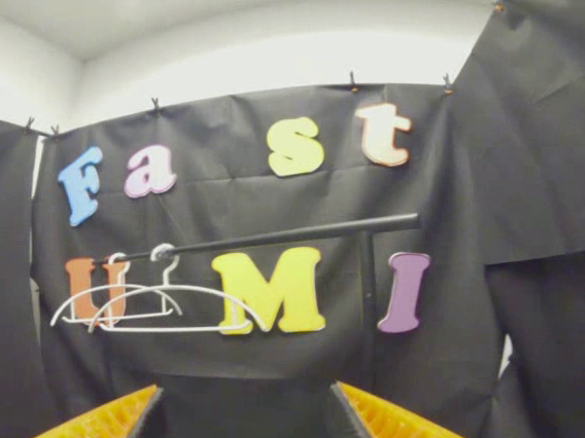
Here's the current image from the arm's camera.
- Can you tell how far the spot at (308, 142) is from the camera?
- Somewhere near 117.6 centimetres.
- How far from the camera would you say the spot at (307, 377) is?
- 95.2 centimetres or so.
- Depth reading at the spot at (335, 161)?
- Looks like 115.4 centimetres.
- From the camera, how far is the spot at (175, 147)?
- Somewhere near 120.9 centimetres.
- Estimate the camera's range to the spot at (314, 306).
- It's about 100.1 centimetres away.
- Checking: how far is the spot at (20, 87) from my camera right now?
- Roughly 146.6 centimetres.
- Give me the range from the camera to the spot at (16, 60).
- That's 142.4 centimetres.
